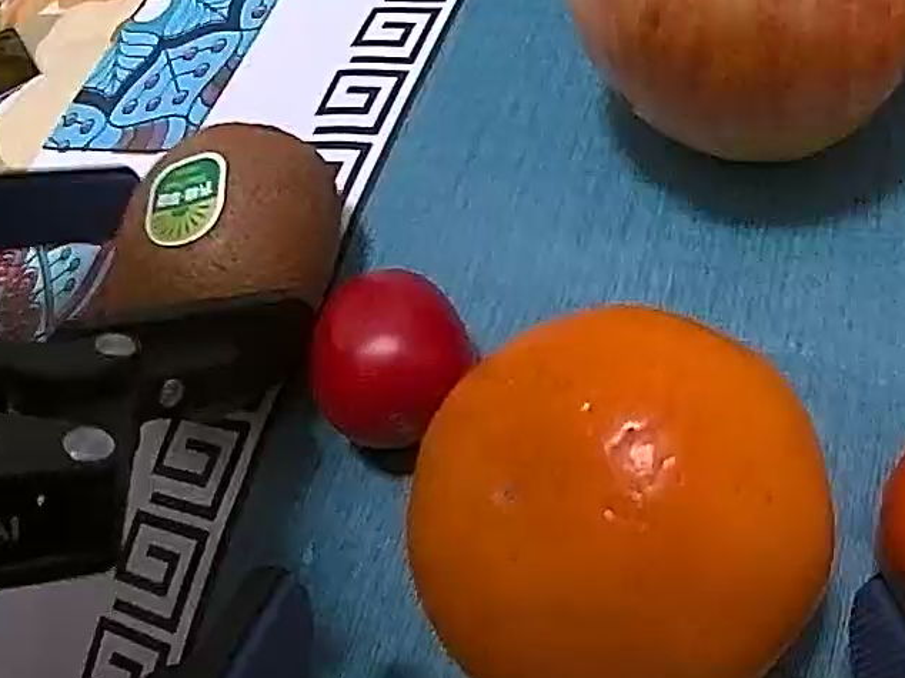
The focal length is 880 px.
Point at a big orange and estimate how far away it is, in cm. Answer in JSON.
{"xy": [620, 517], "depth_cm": 9.9}
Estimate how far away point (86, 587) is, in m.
0.17
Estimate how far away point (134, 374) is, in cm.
12.2
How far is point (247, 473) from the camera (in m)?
0.17
